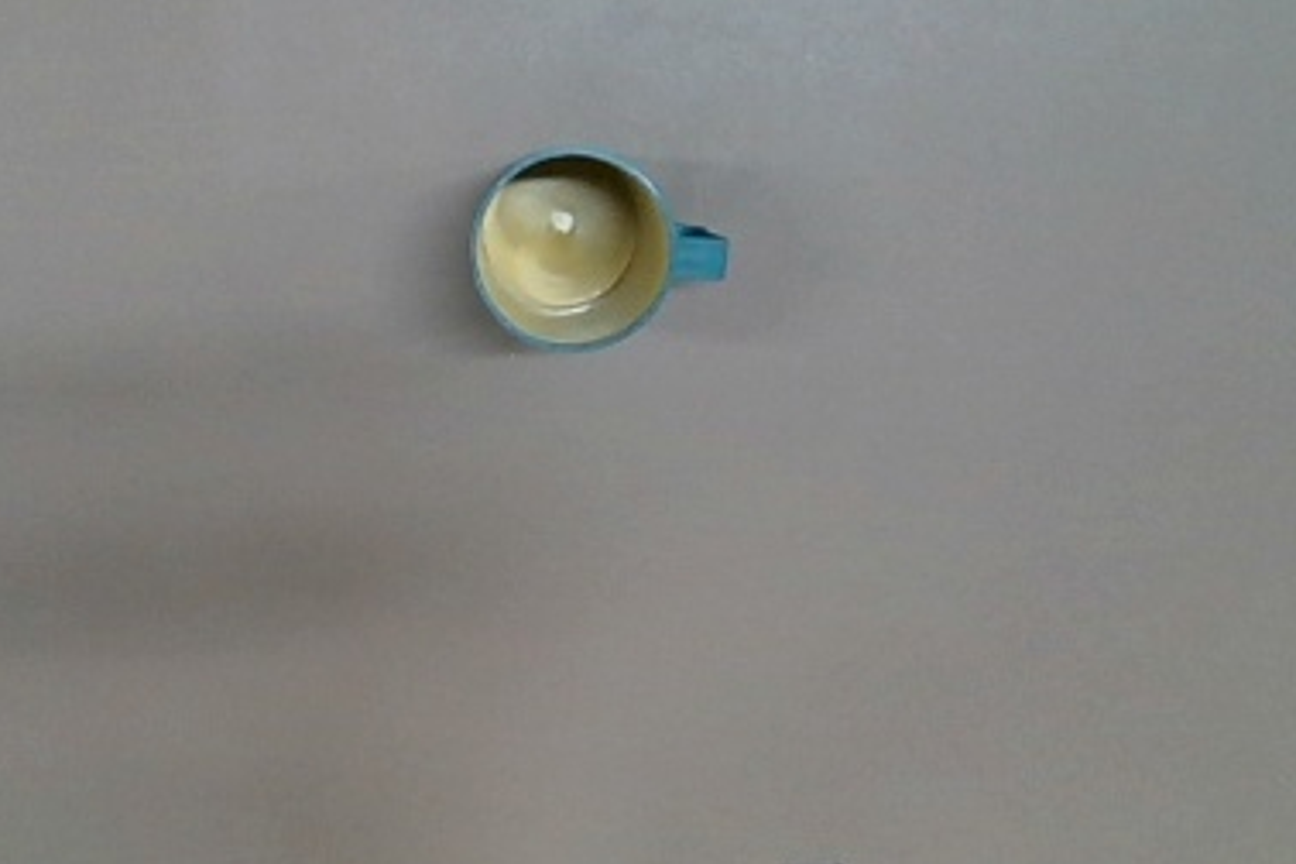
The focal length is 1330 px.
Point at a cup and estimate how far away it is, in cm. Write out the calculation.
Pixel: (584, 252)
Edges: (484, 302), (660, 195)
Size in pixels = √((660 - 484)² + (302 - 195)²) = 206 px
Real size ≈ 9.1 cm
Depth = focal length · real size / size in pixels = 1330 · 9.1 / 206 = 58.8 cm
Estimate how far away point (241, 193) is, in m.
0.62
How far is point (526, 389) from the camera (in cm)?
63.9
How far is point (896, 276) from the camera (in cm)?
62.2
